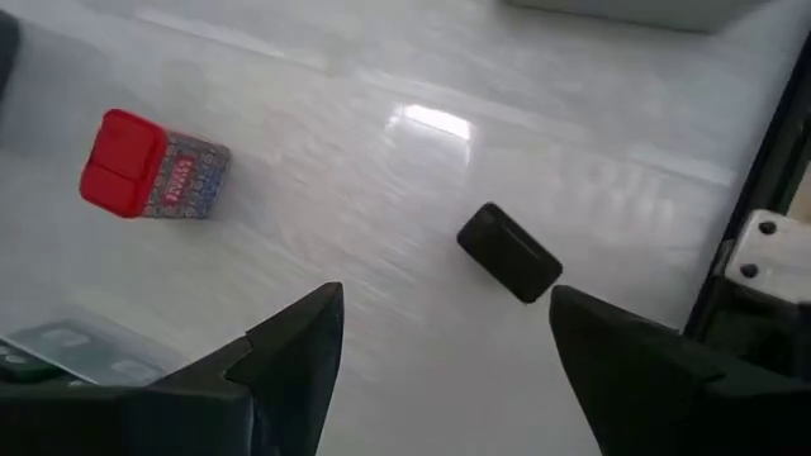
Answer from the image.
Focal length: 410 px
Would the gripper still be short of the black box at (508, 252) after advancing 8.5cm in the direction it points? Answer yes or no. yes
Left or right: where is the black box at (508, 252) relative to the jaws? right
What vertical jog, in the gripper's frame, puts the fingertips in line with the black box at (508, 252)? 3.7cm down
